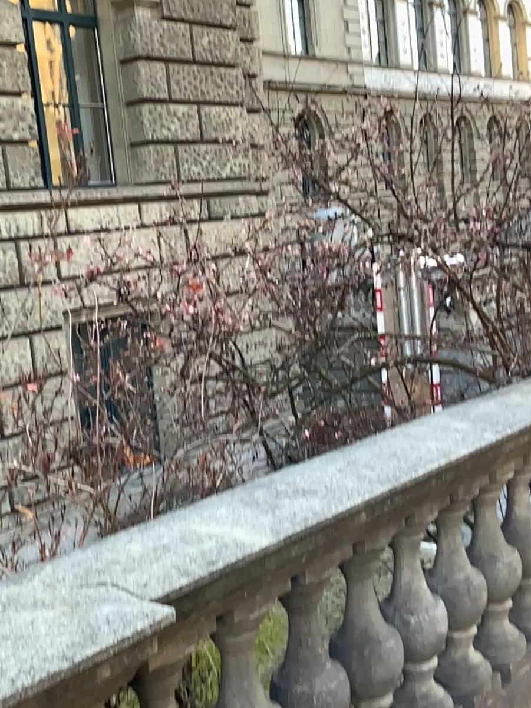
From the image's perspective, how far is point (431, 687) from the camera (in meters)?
2.85

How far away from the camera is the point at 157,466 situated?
2.51m

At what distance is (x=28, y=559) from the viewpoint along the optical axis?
1.91m

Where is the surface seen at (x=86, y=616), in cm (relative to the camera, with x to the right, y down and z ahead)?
(-30, 44, 161)

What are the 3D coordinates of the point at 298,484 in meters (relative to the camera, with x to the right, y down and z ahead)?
(0.08, 0.32, 2.33)

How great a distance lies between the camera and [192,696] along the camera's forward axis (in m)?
2.33

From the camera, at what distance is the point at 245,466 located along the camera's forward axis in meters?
2.83

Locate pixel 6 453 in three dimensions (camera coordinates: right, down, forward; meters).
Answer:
(-0.55, 0.21, 1.99)

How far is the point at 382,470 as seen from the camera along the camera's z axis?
2440mm

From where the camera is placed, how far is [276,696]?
7.53 feet

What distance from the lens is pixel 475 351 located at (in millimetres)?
4487

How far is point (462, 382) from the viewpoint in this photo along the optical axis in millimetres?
4531
